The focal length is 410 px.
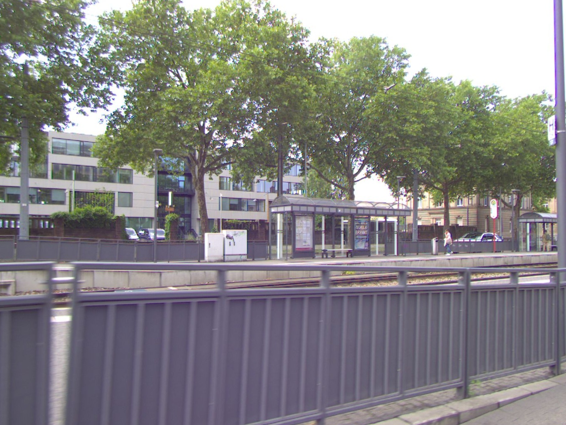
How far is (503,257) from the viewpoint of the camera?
24.4 m

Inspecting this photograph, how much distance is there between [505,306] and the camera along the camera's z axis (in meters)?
3.67

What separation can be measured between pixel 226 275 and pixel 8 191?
57.8m

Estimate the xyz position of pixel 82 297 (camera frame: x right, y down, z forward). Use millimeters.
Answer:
(-5308, 2153, 10356)

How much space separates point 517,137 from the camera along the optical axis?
38.4 m

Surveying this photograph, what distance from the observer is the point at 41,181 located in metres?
59.2

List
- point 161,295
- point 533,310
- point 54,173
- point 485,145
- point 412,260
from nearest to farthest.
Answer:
1. point 533,310
2. point 161,295
3. point 412,260
4. point 485,145
5. point 54,173

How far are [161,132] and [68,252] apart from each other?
9067 millimetres

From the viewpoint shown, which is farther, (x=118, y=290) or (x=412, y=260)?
(x=412, y=260)

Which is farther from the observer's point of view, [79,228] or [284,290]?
[79,228]

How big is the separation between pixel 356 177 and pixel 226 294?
2728 centimetres

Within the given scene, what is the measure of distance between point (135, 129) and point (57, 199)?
46.7 metres

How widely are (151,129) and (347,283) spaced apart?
1772cm

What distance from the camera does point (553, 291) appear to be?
410 centimetres

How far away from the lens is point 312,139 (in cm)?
3252

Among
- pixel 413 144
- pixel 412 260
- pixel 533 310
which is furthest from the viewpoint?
pixel 413 144

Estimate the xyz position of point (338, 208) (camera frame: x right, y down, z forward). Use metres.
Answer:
(2.70, -0.17, 20.53)

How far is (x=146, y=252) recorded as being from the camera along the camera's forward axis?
16675mm

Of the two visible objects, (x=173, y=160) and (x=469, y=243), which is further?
(x=173, y=160)

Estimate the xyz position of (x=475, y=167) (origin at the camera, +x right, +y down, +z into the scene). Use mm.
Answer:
(18294, -4129, 40746)

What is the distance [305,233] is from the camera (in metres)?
21.4

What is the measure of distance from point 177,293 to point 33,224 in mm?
25427

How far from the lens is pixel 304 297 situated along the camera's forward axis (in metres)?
7.56
